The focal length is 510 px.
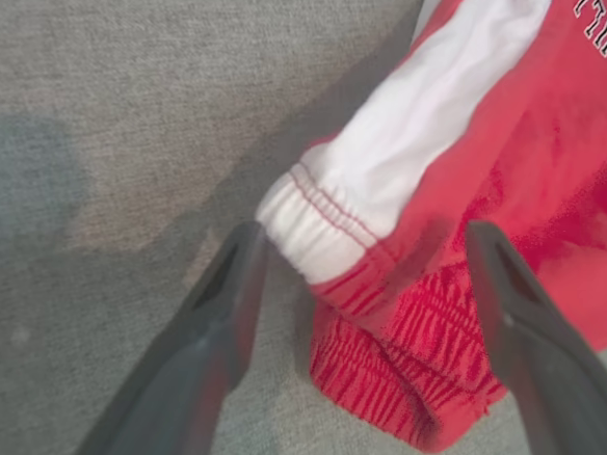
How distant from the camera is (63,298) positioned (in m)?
0.13

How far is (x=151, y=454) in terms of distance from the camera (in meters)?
0.07

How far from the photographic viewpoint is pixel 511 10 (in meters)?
0.18

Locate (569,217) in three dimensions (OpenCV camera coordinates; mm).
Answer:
(109, -4, 198)

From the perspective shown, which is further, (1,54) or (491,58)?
(491,58)

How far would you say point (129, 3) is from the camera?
0.14m

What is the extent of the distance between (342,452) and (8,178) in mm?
131

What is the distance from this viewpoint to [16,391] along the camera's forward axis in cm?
12.9

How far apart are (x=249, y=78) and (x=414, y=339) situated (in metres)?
0.09

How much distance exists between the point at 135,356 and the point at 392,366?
0.240 feet

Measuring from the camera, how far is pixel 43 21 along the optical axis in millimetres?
132

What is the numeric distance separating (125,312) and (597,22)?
0.779 feet

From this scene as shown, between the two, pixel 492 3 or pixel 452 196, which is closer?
pixel 452 196

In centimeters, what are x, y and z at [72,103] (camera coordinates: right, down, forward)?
(-5.8, -3.1, 13.5)

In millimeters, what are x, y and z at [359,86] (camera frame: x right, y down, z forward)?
(20, -51, 180)

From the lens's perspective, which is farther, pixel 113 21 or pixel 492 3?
pixel 492 3

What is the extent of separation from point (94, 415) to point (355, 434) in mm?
87

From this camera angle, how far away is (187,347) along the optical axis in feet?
0.26

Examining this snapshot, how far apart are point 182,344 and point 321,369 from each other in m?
0.09

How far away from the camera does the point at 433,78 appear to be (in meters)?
0.15

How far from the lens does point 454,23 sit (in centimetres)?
16.6
